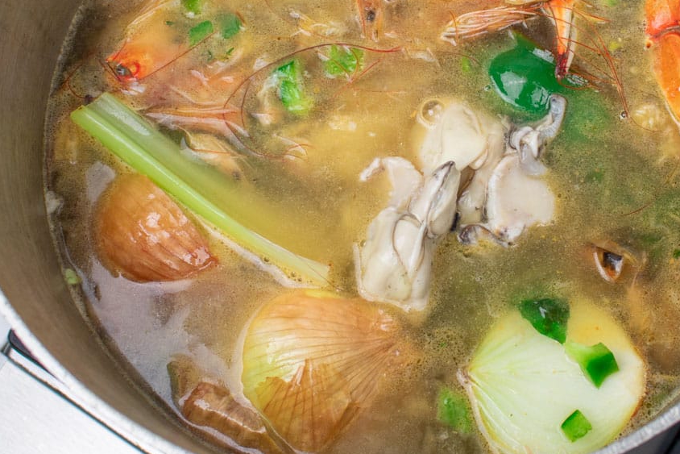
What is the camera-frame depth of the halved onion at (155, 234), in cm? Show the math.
Edge pixels: (92, 238), (207, 238)
Physical span across the line of sight ≈ 5.2 cm
Span in the image = 207 - 92 = 115 px
Focal length ≈ 1110 px
Depth = focal length * physical span / span in the image = 1110 * 5.2 / 115 = 50.2 cm
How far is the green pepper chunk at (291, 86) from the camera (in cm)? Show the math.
Edge pixels: (285, 62), (301, 114)
Physical span across the line of sight ≈ 2.6 cm
Span in the image = sqrt((301 - 285)^2 + (114 - 62)^2) = 54 px
Depth = focal length * physical span / span in the image = 1110 * 2.6 / 54 = 53.4 cm
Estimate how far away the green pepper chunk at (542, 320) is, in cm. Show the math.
Edge pixels: (519, 310), (569, 310)
Physical span across the line of sight ≈ 2.2 cm
Span in the image = 569 - 519 = 50 px
Depth = focal length * physical span / span in the image = 1110 * 2.2 / 50 = 48.8 cm
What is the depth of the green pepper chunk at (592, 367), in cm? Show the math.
Edge pixels: (565, 343), (601, 385)
Physical span across the line of sight ≈ 2.4 cm
Span in the image = sqrt((601 - 565)^2 + (385 - 343)^2) = 55 px
Depth = focal length * physical span / span in the image = 1110 * 2.4 / 55 = 48.4 cm
